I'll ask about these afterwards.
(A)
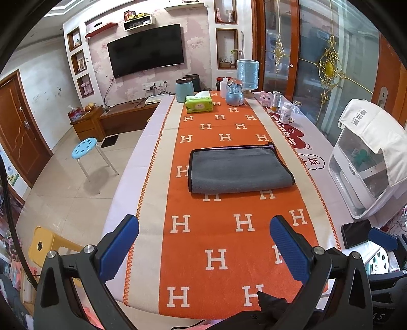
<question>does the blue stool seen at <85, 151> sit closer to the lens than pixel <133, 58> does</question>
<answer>Yes.</answer>
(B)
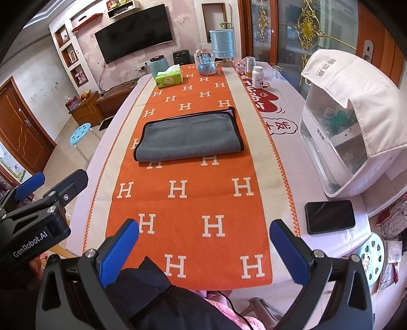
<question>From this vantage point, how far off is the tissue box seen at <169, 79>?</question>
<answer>66.4 cm.</answer>
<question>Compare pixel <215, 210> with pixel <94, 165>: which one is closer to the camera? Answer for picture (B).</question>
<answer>Pixel <215, 210>.</answer>
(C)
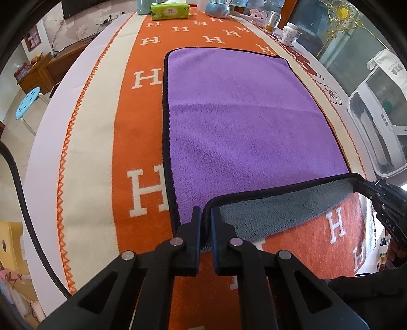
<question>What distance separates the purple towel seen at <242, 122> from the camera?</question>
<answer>18.2 cm.</answer>
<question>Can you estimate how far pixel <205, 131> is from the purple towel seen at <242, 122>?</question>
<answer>4.9 cm.</answer>
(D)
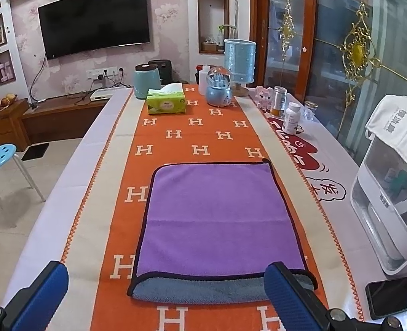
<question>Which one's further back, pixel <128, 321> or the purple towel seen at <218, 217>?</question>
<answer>The purple towel seen at <218, 217>.</answer>
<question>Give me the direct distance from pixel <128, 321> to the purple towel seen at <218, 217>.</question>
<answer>25.0 cm.</answer>
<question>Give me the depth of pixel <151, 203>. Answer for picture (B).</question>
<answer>35.2 cm.</answer>
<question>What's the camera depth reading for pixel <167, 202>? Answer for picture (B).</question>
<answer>34.9 cm.</answer>
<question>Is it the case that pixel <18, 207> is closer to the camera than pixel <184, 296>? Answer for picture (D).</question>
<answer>No.</answer>
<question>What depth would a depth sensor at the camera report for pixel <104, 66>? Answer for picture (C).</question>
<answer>20.8 cm.</answer>
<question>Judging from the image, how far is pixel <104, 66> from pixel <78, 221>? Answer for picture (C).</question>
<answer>28.1 cm.</answer>
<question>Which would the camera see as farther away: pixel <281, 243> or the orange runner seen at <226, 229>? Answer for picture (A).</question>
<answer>The orange runner seen at <226, 229>.</answer>
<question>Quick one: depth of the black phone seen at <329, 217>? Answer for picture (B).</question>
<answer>26.2 cm.</answer>
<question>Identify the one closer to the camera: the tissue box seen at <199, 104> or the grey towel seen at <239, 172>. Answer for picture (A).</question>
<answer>The grey towel.</answer>
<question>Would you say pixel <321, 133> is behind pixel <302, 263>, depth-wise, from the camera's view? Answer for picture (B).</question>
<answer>Yes.</answer>
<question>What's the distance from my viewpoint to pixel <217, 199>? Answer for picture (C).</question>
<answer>12.8 cm.</answer>
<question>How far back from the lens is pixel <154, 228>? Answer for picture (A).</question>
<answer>35.3 cm.</answer>
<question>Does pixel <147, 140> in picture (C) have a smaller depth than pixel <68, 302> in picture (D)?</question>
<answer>Yes.</answer>
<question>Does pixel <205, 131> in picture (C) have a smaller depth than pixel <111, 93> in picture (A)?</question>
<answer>Yes.</answer>
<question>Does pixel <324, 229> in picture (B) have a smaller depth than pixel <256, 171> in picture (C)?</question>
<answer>No.</answer>
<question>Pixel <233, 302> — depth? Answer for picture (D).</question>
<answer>30.0 cm.</answer>
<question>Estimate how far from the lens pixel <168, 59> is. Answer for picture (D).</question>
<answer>219.7 cm.</answer>
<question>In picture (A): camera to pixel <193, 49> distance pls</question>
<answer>168.7 cm.</answer>
